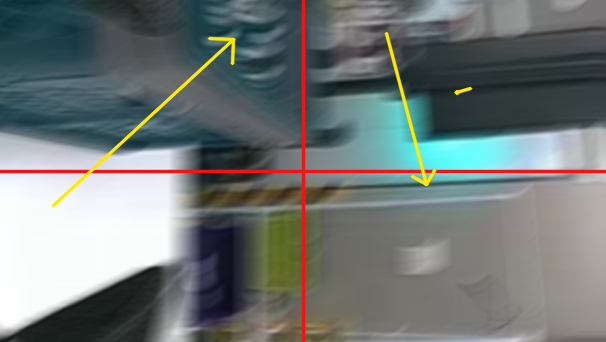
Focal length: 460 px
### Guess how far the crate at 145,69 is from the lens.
25 cm.

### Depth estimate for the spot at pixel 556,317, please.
193 cm.

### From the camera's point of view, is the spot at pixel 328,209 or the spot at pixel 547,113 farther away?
The spot at pixel 328,209.

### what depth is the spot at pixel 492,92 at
141 cm.

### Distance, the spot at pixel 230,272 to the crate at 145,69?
185 cm.

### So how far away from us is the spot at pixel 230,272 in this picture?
202 cm.

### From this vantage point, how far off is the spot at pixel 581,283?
191 cm.

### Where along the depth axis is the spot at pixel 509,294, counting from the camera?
199 cm.

